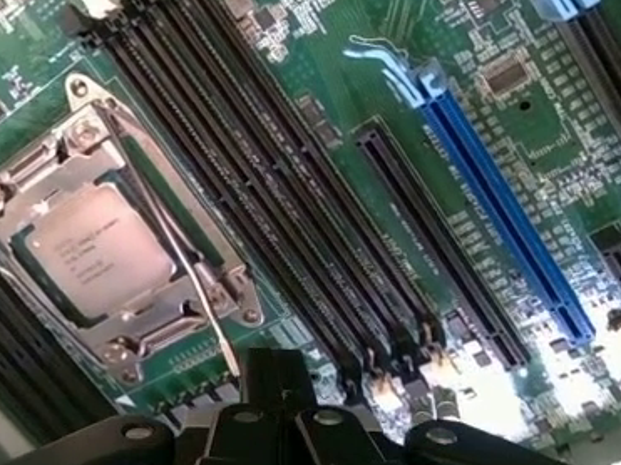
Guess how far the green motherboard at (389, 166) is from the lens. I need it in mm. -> 192 mm
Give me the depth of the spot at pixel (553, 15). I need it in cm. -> 17.1 cm
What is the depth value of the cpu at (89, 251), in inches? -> 8.5 in
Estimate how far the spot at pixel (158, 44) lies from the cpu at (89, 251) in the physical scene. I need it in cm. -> 7.5 cm
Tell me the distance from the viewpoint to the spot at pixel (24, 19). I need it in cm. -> 19.1 cm
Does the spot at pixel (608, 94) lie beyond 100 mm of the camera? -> yes
